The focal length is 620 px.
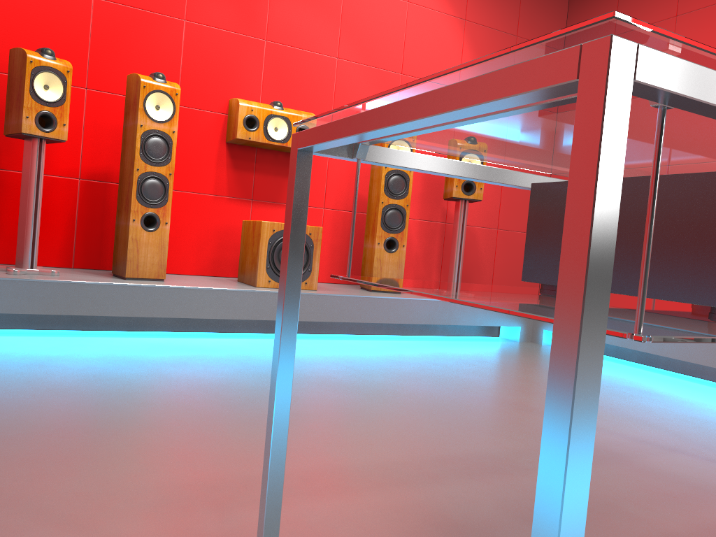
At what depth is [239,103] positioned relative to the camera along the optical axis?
3.60 metres

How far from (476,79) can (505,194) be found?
177 inches

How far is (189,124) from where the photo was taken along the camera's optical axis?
146 inches

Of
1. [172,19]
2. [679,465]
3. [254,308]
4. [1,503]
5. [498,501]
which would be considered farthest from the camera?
[172,19]

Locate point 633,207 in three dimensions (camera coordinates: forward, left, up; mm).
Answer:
(737, -327, 73)

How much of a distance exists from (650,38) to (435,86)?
213 millimetres

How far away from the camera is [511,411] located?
7.08ft

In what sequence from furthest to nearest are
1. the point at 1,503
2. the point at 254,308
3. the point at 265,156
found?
the point at 265,156 > the point at 254,308 > the point at 1,503

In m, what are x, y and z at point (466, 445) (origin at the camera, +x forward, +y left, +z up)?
(1.73, -0.30, -0.49)

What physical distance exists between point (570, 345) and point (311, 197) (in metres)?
3.76

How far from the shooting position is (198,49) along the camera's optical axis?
369 cm

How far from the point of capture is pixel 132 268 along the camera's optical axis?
3080 mm

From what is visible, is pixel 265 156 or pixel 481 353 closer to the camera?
pixel 481 353

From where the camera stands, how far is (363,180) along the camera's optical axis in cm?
428

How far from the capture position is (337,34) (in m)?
4.10

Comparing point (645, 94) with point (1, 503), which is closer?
point (645, 94)

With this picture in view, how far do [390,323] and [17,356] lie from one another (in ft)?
6.24

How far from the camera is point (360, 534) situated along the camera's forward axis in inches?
44.6

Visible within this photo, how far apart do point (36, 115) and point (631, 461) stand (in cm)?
278

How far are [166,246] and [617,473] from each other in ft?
7.77

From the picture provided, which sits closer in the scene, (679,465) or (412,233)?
(679,465)

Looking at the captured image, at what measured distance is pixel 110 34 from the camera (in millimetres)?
3467

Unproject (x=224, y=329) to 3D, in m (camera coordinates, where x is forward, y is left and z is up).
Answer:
(3.29, 0.71, -0.32)
